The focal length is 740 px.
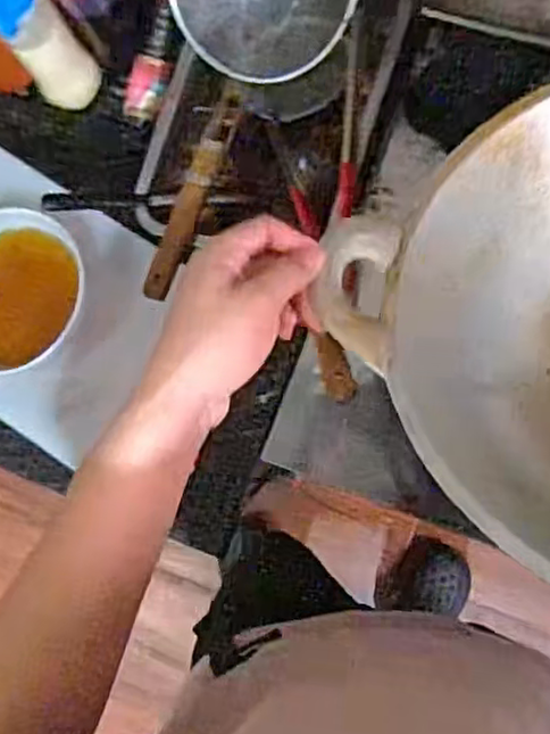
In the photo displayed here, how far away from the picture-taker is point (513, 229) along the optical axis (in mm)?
528

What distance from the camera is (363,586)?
1394 millimetres

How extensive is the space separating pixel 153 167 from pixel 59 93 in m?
0.148

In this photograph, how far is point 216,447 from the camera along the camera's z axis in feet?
2.477

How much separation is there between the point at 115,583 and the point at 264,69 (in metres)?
0.609

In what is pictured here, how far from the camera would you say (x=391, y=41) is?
0.740 metres

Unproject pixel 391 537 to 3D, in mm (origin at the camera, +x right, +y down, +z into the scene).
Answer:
(223, 328, 1384)

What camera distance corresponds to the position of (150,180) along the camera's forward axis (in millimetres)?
770

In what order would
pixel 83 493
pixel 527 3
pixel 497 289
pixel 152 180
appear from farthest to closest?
pixel 152 180, pixel 527 3, pixel 497 289, pixel 83 493

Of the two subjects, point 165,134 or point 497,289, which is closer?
point 497,289

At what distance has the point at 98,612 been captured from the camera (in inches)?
14.26

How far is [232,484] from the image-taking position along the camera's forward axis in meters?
0.762

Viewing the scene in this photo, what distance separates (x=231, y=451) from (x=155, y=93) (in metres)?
0.378

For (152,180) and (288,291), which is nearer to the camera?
(288,291)

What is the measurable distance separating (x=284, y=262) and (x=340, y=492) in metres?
0.996

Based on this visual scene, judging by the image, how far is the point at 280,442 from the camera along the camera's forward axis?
1.348 m

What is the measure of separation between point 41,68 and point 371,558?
3.263ft

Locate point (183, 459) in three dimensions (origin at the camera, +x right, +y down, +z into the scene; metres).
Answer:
(-0.050, 0.051, 0.399)

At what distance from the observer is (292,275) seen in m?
0.439

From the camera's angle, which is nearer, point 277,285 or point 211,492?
point 277,285

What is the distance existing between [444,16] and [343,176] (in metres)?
0.176

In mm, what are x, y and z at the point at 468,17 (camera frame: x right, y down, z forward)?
(179, -319, 717)

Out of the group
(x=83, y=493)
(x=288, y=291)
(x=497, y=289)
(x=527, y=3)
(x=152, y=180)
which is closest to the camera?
(x=83, y=493)
